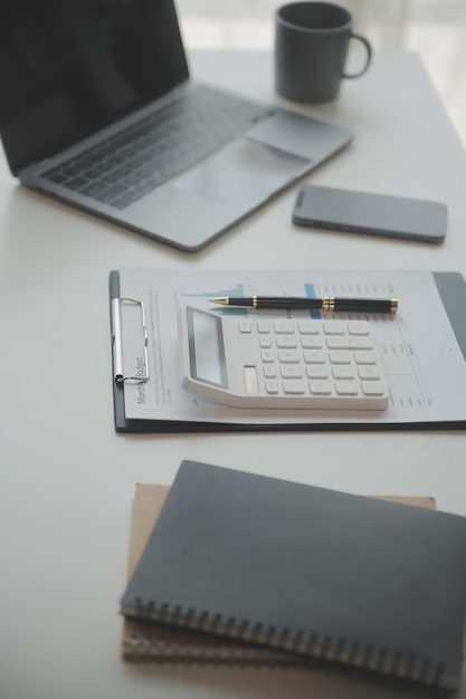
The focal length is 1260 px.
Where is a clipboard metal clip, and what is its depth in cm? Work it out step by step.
Position in the image: (120, 342)
Endpoints: (123, 297), (131, 380)
Size in pixels = √((131 − 123)² + (380 − 297)²) = 83 px
True size ≈ 6.3 cm
Depth = focal length × true size / size in pixels = 1260 × 6.3 / 83 = 95.6 cm
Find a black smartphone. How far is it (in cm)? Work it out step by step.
Position in the image: (371, 213)
Endpoints: (295, 203), (446, 223)
Size in pixels = √((446 − 295)² + (223 − 203)²) = 152 px
True size ≈ 13.5 cm
Depth = focal length × true size / size in pixels = 1260 × 13.5 / 152 = 111.9 cm
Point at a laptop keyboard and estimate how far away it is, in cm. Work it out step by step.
Position in the image: (158, 147)
Endpoints: (62, 185), (265, 107)
Size in pixels = √((265 − 62)² + (185 − 107)²) = 217 px
True size ≈ 20.6 cm
Depth = focal length × true size / size in pixels = 1260 × 20.6 / 217 = 119.6 cm
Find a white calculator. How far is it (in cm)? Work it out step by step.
Position in the image: (282, 362)
Endpoints: (181, 351), (382, 373)
Size in pixels = √((382 − 181)² + (373 − 351)²) = 202 px
True size ≈ 15.1 cm
Depth = focal length × true size / size in pixels = 1260 × 15.1 / 202 = 94.2 cm
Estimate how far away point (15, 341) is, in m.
0.98
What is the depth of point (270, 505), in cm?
83.7
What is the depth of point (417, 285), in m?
1.04
